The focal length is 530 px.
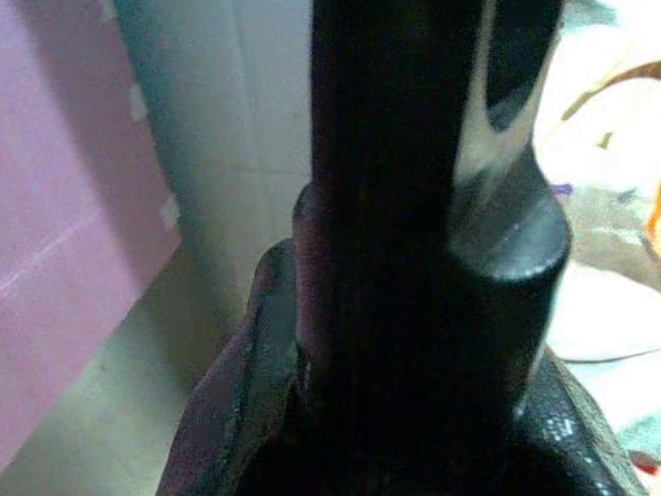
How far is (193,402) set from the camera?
0.211 feet

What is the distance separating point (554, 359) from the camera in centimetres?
6.6

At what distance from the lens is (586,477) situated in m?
0.054

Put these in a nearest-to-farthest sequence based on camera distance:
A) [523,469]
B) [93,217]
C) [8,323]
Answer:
[523,469] < [8,323] < [93,217]

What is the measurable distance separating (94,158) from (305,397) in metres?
0.531

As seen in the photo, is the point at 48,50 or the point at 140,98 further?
the point at 140,98

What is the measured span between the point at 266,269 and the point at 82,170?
49.3cm

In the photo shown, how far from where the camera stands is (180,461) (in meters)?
0.058

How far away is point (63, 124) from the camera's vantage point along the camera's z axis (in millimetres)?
485

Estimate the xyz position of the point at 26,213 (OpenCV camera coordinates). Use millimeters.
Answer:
(-257, -29, 450)

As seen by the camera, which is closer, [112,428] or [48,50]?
[48,50]

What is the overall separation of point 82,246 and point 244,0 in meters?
0.332

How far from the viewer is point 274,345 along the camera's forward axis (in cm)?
6.6

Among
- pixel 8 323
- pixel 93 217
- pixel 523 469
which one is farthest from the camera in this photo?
pixel 93 217

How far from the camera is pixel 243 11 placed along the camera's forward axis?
624 millimetres

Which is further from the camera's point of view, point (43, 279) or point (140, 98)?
point (140, 98)

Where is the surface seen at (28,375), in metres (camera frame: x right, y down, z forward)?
(-0.265, 0.112, 0.464)

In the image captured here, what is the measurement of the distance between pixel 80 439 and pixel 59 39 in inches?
15.46

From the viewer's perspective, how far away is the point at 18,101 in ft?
1.431

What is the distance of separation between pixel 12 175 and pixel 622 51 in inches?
49.25

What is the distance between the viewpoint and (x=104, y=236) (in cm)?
55.1

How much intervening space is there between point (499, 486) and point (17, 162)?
479mm

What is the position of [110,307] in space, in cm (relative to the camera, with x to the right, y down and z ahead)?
(-23.5, 6.4, 56.7)
